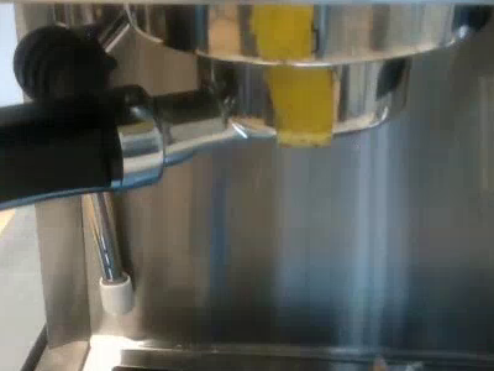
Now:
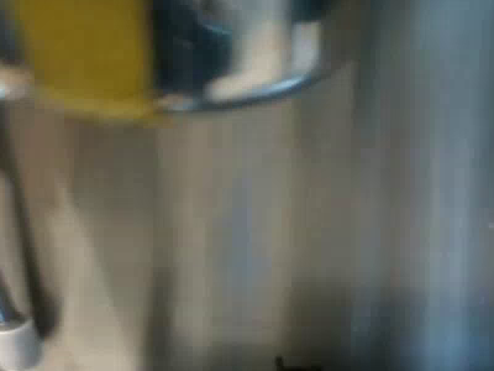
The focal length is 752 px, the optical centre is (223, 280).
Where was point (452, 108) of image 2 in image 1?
[419, 131]
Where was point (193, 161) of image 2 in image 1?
[255, 165]
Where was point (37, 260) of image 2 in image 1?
[136, 235]
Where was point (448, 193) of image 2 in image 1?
[416, 183]
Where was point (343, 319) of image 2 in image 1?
[347, 269]
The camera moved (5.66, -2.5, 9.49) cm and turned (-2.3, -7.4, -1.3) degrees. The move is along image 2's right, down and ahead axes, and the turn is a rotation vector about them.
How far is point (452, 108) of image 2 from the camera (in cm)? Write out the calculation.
In image 1: (419, 131)
Lens distortion: small
Without the rotation = (419, 131) rotated by (2.3, 7.4, 1.3) degrees = (533, 98)
Disparity in x = 533 - 452 = 81 px
Pixels from centre = 533 - 223 = 310 px
Depth = (focal length · move right - pixels from centre · move ahead) / disparity = (752 · 5.66 - 310 · 9.49) / 81 = (4256.32 - 2941.9) / 81 = 1314.42 / 81 = 16.2 cm
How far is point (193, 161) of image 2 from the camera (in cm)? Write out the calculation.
In image 1: (255, 165)
Lens distortion: small
Without the rotation = (255, 165) rotated by (2.3, 7.4, 1.3) degrees = (357, 134)
Disparity in x = 357 - 193 = 164 px
Pixels from centre = 357 - 223 = 134 px
Depth = (focal length · move right - pixels from centre · move ahead) / disparity = (752 · 5.66 - 134 · 9.49) / 164 = (4256.32 - 1271.66) / 164 = 2984.66 / 164 = 18.2 cm
